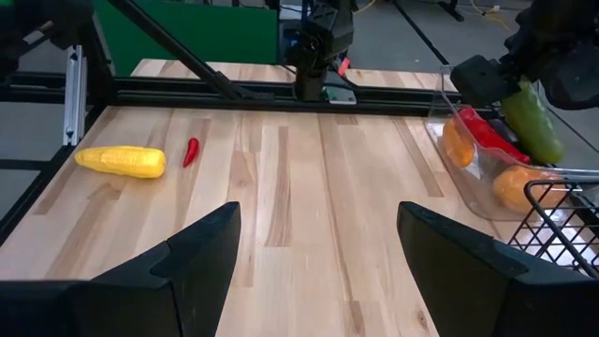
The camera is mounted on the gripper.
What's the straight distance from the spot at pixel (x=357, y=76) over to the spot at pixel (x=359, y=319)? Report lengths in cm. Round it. Straight line: 52 cm.
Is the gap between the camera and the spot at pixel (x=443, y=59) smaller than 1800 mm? no
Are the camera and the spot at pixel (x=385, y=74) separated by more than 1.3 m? no
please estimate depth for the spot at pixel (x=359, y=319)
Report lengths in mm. About 301 mm from the camera.
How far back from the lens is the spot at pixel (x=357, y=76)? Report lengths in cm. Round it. Estimated at 68 cm.
